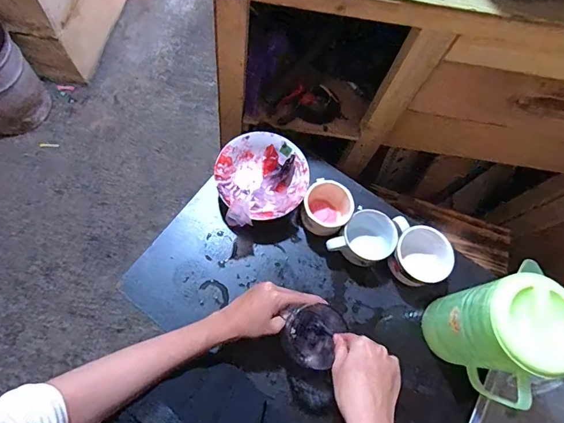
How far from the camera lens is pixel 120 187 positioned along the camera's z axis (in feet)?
4.583

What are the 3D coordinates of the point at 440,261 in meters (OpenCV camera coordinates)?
(0.248, 0.077, 0.638)

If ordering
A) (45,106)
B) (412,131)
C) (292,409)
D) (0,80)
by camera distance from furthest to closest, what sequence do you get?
(45,106) → (0,80) → (412,131) → (292,409)

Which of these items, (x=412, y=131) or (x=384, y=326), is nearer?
(x=384, y=326)

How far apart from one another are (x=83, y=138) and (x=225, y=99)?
1013 millimetres

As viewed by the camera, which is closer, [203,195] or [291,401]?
[291,401]

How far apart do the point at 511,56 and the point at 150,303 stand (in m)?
0.643

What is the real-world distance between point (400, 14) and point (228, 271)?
0.455 metres

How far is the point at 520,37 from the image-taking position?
522mm

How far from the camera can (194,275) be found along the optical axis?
2.066ft

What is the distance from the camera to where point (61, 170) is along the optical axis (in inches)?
55.30

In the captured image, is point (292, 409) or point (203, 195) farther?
point (203, 195)

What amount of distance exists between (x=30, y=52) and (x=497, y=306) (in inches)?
63.62

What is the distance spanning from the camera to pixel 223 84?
2.200ft

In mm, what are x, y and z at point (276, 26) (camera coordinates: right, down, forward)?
(-10, -350, 710)

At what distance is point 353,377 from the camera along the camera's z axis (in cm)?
42.4

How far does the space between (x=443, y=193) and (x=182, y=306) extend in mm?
705

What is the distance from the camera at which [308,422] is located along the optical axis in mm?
587

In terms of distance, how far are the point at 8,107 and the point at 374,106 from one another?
131.4 cm

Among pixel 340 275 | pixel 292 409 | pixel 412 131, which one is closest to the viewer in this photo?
pixel 292 409

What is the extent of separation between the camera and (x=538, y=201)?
95.3cm

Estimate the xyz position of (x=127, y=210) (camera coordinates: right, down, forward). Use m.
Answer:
(-0.557, -0.004, 1.364)

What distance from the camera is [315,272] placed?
0.656 m
